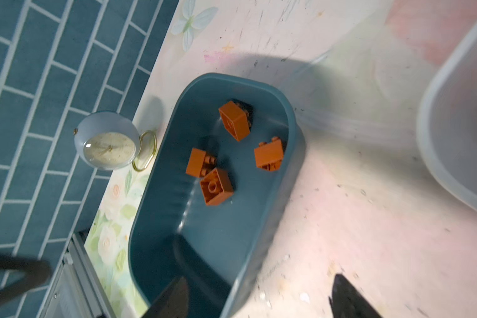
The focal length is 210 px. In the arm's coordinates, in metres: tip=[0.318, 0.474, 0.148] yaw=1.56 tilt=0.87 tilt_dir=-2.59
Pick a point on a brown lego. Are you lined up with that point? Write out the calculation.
Brown lego: at (215, 185)
Spot straight below the gripper: (327, 250)
Gap right in the image ~ -0.118 m
Gap up in the image ~ 0.065 m
Image right, in the arm's axes = (cos(yaw), sin(yaw)) = (cos(1.56), sin(1.56)) = (0.011, 1.000)
Image up, in the arm's axes = (-sin(yaw), cos(yaw)) = (-1.000, 0.011)
Move = gap right * image right + gap up * image up = -0.118 * (0.011, 1.000) + 0.065 * (-1.000, 0.011) = (-0.066, -0.117) m
Goal = tip + move = (0.318, 0.474) + (-0.066, -0.117) = (0.252, 0.357) m
Distance to move = sqrt((-0.066)**2 + (-0.117)**2) = 0.134 m
Lined up (within 0.02 m)? 0.134 >= 0.02, so no
